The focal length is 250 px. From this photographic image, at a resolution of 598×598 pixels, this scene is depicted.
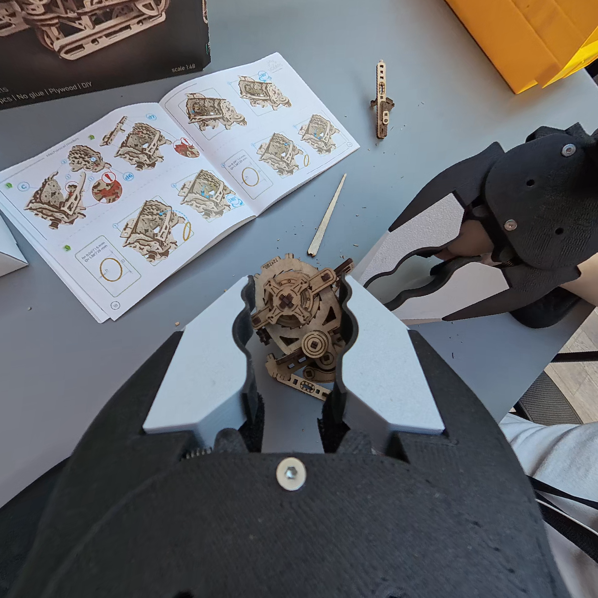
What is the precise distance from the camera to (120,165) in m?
0.206

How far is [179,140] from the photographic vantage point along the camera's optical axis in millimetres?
227

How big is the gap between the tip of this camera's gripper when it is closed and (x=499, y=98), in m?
0.449

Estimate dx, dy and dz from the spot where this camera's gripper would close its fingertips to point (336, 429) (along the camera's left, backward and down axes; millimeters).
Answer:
(-31, -55, 122)

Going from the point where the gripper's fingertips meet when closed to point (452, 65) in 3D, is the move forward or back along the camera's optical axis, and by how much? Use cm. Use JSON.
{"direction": "forward", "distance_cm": 19.9}

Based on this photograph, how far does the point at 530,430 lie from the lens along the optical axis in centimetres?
28.9

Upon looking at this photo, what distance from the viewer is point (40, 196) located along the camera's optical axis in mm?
193

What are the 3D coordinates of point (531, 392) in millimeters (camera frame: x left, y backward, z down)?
(-385, -415, 155)

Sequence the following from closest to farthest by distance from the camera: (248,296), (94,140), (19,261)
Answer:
(248,296)
(19,261)
(94,140)

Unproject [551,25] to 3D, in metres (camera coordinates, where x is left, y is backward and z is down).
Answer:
(-0.310, -0.308, -0.336)

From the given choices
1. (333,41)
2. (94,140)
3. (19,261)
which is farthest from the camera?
(333,41)

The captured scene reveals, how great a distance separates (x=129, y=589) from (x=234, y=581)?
0.051 ft

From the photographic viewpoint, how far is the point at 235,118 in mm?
244

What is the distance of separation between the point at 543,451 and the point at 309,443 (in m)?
0.248

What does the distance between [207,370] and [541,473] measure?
32.9cm

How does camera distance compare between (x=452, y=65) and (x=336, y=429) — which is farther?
(x=452, y=65)

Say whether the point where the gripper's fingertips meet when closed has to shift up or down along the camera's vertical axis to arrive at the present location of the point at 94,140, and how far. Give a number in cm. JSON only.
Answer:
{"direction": "up", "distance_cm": 11.6}

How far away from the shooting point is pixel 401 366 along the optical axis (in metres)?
0.078

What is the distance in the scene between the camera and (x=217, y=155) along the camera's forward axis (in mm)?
235

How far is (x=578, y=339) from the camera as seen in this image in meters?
1.300

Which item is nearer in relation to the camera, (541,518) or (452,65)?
(541,518)

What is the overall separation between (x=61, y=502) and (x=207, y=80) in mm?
323

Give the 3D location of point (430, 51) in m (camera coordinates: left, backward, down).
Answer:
(-0.182, -0.347, -0.343)

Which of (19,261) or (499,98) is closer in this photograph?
(19,261)

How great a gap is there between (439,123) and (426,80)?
0.216ft

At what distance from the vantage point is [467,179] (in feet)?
0.480

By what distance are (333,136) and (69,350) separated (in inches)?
12.28
